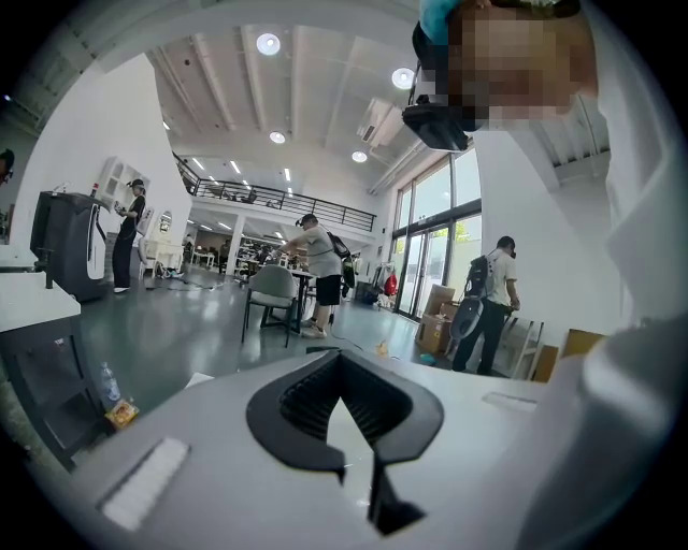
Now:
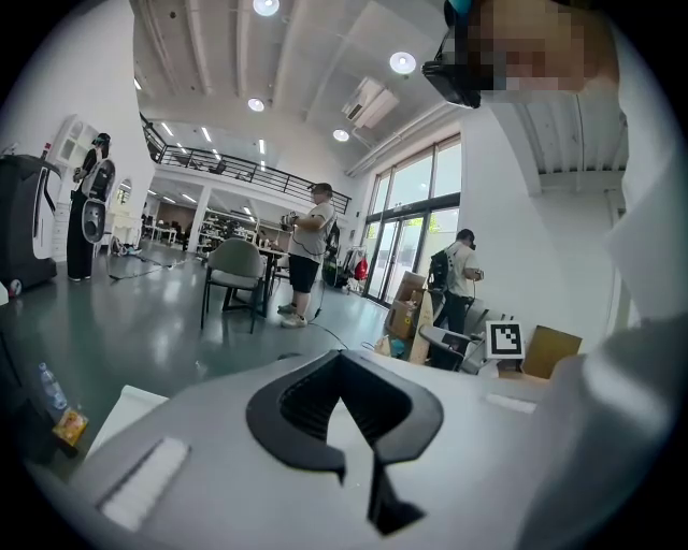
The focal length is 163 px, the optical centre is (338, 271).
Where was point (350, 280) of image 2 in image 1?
[381, 297]
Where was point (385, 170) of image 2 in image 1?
[406, 184]
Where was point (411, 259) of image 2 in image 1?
[439, 271]
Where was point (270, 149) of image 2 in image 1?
[295, 177]
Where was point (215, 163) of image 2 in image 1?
[246, 194]
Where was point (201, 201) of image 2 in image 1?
[236, 228]
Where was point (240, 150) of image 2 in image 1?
[268, 180]
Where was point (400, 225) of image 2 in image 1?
[426, 237]
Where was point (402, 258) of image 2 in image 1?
[431, 271]
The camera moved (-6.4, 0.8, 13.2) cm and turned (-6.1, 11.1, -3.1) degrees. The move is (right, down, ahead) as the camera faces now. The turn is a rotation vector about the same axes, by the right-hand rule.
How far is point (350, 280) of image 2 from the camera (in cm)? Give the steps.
Same point in image 1: (381, 297)
Lens distortion: small
Corrected for the turn = (381, 297) rotated by (6.1, -11.1, 3.1) degrees = (347, 280)
Disparity in x = 347 − 350 = -3 px, too small to triangulate
Depth by eye ≈ 477.3 cm
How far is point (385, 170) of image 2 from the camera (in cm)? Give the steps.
Same point in image 1: (406, 184)
Lens distortion: too large to triangulate
Depth by eye ≈ 511.2 cm
